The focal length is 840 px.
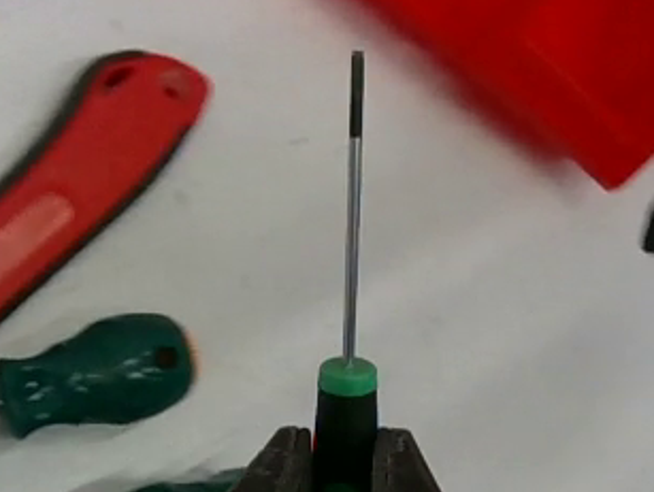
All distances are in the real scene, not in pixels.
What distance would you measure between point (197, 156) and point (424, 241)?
113 mm

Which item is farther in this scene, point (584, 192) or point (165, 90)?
point (584, 192)

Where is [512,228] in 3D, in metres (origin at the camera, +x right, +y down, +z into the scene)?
(0.092, -0.008, 0.413)

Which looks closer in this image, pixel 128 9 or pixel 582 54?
pixel 128 9

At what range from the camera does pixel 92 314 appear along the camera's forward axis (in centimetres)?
27.5

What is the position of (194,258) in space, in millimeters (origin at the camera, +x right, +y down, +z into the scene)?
(-47, 5, 302)

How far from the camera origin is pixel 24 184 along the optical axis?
255 mm

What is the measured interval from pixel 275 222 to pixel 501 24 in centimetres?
13.6

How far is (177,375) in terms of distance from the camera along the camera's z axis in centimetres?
25.4

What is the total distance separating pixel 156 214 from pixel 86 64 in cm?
5.5

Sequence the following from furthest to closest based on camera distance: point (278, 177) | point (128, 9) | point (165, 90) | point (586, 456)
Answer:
point (586, 456), point (278, 177), point (128, 9), point (165, 90)

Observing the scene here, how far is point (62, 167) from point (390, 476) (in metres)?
0.183

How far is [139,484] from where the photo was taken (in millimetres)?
267

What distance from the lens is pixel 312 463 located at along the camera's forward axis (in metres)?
0.138

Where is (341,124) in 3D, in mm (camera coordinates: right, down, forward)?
(7, -50, 363)

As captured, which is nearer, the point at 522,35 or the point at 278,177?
the point at 278,177

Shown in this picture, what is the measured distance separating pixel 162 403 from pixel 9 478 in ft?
0.163

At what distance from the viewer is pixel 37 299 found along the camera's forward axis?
0.868 ft

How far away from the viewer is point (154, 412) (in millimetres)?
254

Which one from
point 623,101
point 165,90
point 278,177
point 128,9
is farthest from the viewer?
point 623,101

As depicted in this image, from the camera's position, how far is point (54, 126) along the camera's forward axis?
0.884 feet

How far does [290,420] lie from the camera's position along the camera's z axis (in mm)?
308

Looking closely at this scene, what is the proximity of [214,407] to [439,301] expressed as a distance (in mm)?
125
